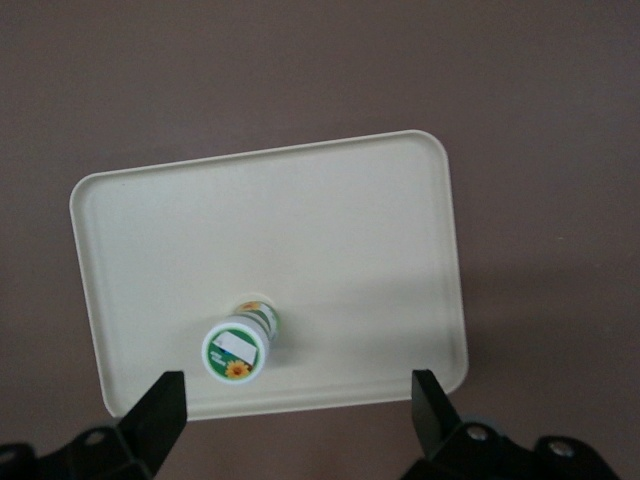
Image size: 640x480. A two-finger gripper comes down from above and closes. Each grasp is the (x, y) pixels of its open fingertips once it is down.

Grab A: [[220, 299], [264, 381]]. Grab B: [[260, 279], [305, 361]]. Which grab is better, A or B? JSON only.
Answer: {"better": "A", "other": "slips"}

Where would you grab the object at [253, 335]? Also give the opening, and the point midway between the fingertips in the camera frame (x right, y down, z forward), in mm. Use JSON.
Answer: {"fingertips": [[208, 317], [276, 365]], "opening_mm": 76, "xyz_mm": [-75, 92, 350]}

